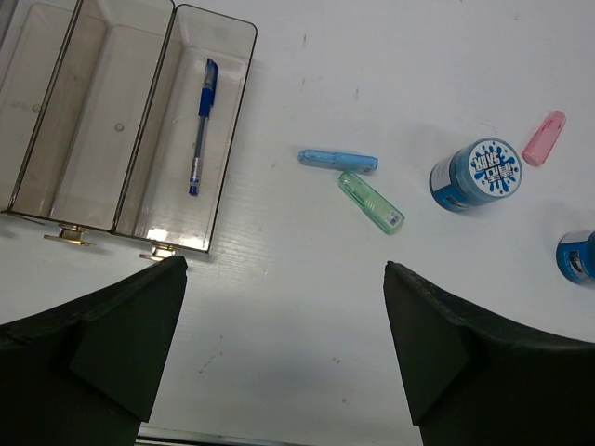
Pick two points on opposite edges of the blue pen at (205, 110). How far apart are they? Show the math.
True size ≈ 14.7 cm
Endpoints: (192, 195), (213, 60)
Size in pixels = √((213 - 192)² + (195 - 60)²) = 137 px
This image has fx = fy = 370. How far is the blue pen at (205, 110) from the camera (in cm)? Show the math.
Depth = focal length · true size / size in pixels = 370 · 14.7 / 137 = 39.7 cm
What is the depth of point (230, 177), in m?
0.38
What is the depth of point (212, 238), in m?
0.37
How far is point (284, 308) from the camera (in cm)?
37.1
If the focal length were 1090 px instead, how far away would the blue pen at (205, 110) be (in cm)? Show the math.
Depth = focal length · true size / size in pixels = 1090 · 14.7 / 137 = 117.0 cm
